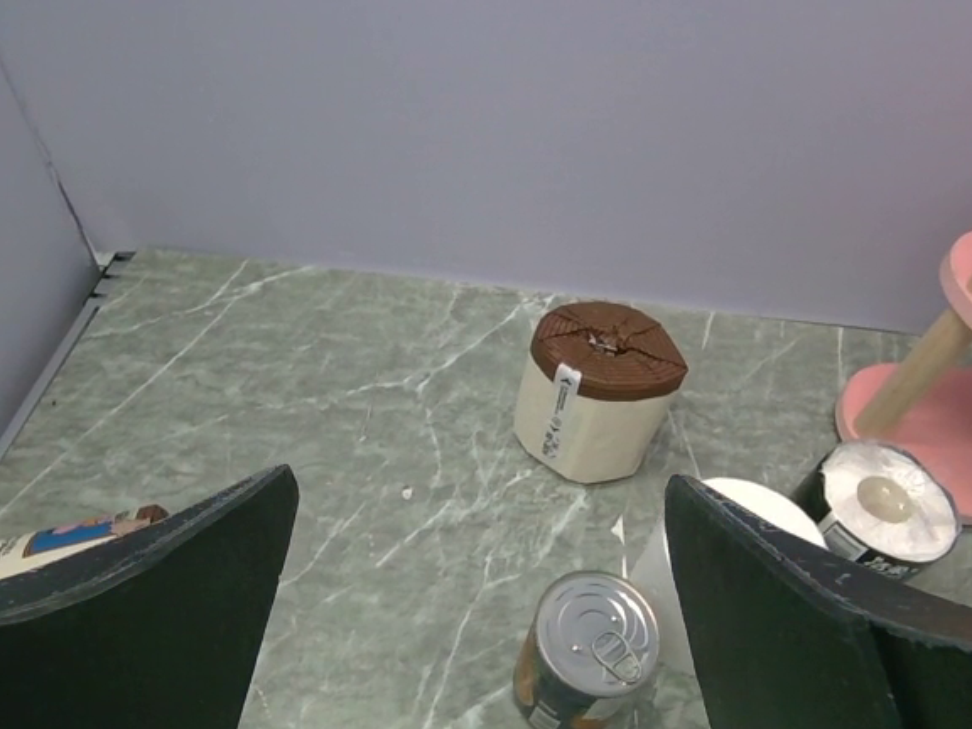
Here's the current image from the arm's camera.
If the image is read out row by row starting from the top, is the brown lid reached before the roll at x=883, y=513? Answer in JSON.
Answer: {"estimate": "yes"}
Turning the photo 90 degrees so its left edge becomes the bottom, would the roll be below or above the gripper? Answer in JSON.
Answer: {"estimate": "above"}
From the camera's view, which of left or right makes the statement 'the brown lid lies to the ___ of the roll' true? Answer in JSON.
Answer: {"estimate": "left"}
